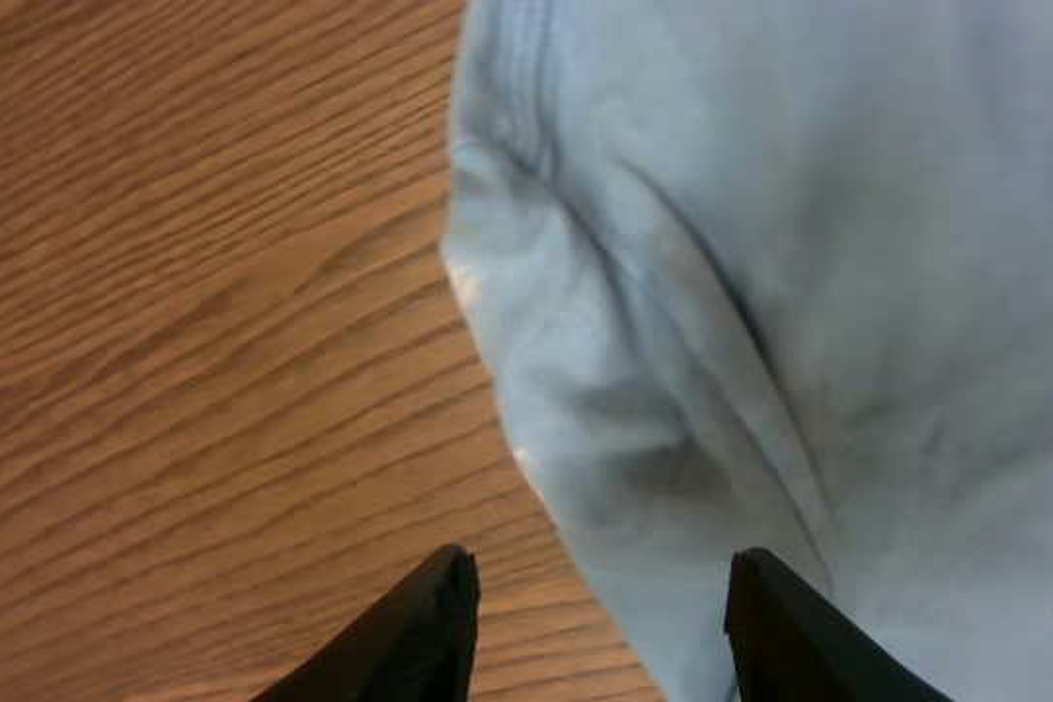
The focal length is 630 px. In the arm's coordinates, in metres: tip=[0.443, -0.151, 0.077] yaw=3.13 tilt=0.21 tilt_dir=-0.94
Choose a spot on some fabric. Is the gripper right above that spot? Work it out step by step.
Fabric: at (837, 250)
Where the gripper would land: (637, 416)
Offset right in the picture ≈ 0.046 m
Offset up in the picture ≈ 0.043 m
Picture right, in the arm's axes = (cos(yaw), sin(yaw)) = (cos(3.13), sin(3.13)) = (-1.000, 0.012)
Picture up, in the arm's axes = (-sin(yaw), cos(yaw)) = (-0.012, -1.000)
Move = offset right × picture right + offset up × picture up = 0.046 × (-1.000, 0.012) + 0.043 × (-0.012, -1.000) = (-0.047, -0.042) m
New position = tip + move = (0.443, -0.151) + (-0.047, -0.042) = (0.396, -0.193) m
Distance to move = √((-0.047)² + (-0.042)²) = 0.063 m
Lined up (within 0.02 m)? 0.063 ≥ 0.02, so no
